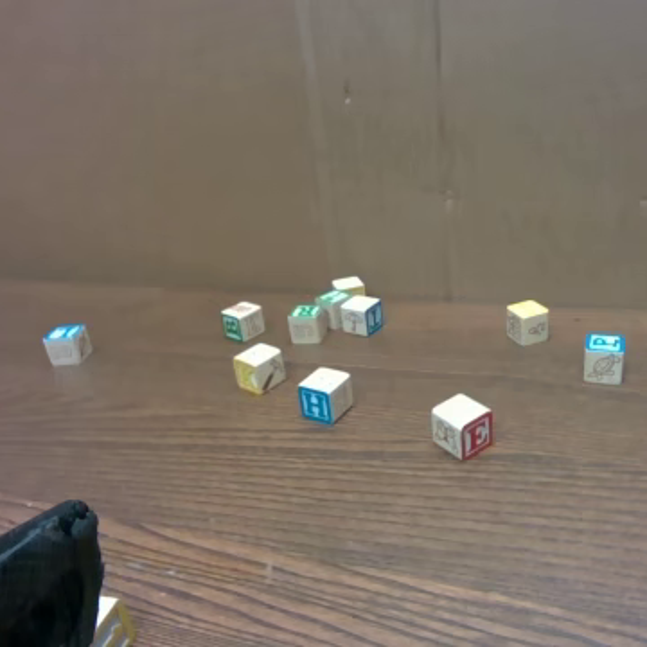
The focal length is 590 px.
- Not the length, the width: how wide is the white cube at (464, 416)? Answer in a sentence.
- My estimate is 4.1 centimeters.
- Determine the physical width of the cream cube at (259, 367). Tell me briefly.
- Around 4.2 centimeters, I'd say.
- How far away does the cream cube at (259, 367) sit from the point where this was shot? Tell me briefly.
- About 49.5 centimeters from the camera.
